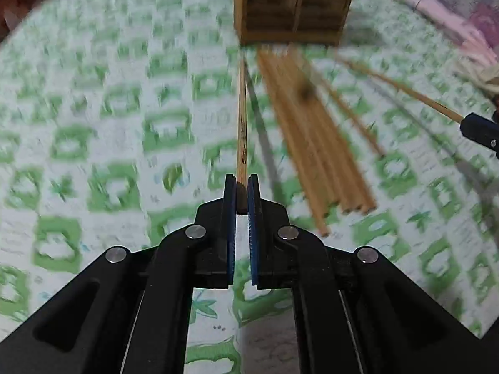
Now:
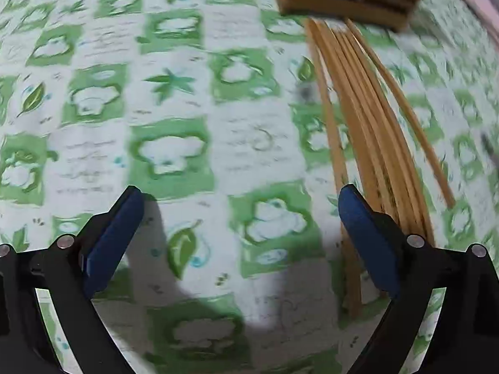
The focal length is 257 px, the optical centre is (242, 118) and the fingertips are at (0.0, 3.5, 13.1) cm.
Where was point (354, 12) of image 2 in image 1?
[294, 38]
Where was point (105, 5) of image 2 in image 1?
[121, 51]
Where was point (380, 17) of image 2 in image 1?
[316, 38]
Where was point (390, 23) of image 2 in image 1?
[328, 40]
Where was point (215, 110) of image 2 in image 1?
[194, 106]
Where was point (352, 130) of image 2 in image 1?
[283, 111]
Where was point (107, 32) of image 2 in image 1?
[125, 67]
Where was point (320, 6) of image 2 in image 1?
[267, 38]
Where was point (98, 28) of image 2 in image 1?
[118, 65]
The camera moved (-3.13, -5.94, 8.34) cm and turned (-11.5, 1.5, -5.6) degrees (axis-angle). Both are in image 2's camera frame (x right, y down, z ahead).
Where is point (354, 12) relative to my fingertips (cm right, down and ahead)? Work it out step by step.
Same point in image 1: (294, 38)
Lens distortion: too large to triangulate
Depth by eye: about 20.4 cm
Right of the camera: about 10.2 cm
Down from the camera: about -9.7 cm
From the fingertips = (right, down, depth) - fingertips = (10.2, -9.7, 20.4) - (0.0, 3.5, 13.1) = (10.2, -13.2, 7.3) cm
Would closing now pinch that exact spot? no
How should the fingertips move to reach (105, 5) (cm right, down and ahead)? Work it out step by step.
Same point in image 1: (121, 51)
Lens distortion: too large to triangulate
Depth by eye: about 18.1 cm
Right of the camera: about -11.7 cm
Down from the camera: about -9.7 cm
From the fingertips = (right, down, depth) - fingertips = (-11.7, -9.7, 18.1) - (0.0, 3.5, 13.1) = (-11.7, -13.2, 5.0) cm
Would closing now pinch that exact spot? no
